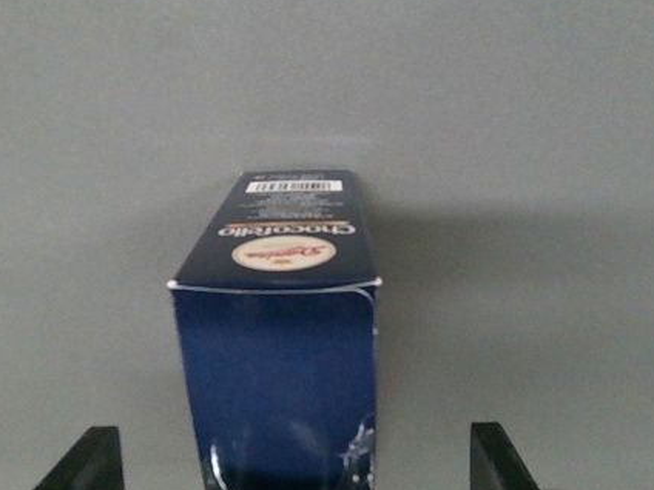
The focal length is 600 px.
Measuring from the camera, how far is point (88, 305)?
247mm

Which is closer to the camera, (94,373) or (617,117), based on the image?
(617,117)

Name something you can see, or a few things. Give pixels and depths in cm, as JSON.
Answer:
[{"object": "dark-blue rectangular cookie box", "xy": [287, 395], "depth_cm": 13.2}]

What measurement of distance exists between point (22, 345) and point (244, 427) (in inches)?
6.34

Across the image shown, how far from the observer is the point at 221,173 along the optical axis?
22.8 centimetres

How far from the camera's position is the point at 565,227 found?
0.236 meters

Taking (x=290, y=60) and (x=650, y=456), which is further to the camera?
(x=650, y=456)

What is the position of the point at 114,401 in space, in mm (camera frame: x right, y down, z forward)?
(-93, 69, 265)

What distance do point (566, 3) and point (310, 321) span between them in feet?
0.519

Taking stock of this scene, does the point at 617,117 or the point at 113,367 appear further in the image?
the point at 113,367

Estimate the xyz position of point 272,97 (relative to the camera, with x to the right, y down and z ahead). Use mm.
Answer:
(-20, -54, 219)

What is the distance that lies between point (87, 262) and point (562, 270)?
192mm

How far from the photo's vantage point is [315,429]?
0.442 feet

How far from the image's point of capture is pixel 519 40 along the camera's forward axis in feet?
0.698

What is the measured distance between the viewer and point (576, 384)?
0.852 feet

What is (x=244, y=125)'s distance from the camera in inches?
8.73

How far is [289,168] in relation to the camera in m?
0.228
